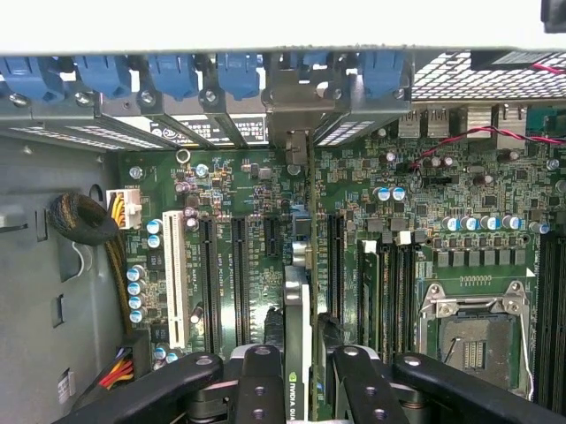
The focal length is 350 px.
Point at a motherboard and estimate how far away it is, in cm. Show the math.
Location: (423, 264)
Opposite edges: (130, 294), (539, 256)
Size in the image = sqrt((539 - 130)^2 + (294 - 256)^2) = 411 px
Real size: about 27.1 cm
Depth = focal length * real size / size in the image = 350 * 27.1 / 411 = 23.1 cm
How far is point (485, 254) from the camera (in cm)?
22.8
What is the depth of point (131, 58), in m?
0.10
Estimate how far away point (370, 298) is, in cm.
22.8
